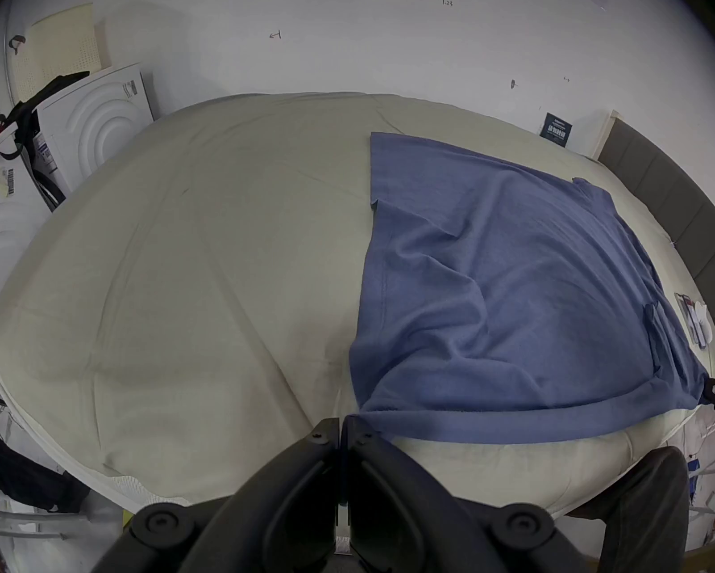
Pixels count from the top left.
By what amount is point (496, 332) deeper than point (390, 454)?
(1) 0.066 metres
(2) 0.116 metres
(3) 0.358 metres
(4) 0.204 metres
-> 2
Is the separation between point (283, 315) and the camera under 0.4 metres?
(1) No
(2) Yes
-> 2
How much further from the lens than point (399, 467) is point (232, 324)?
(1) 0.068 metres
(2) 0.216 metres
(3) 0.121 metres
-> 3
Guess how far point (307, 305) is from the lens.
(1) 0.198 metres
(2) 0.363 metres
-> 1
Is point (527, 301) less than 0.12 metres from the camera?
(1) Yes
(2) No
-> 2
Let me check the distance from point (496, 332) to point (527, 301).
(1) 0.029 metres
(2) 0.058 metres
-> 2
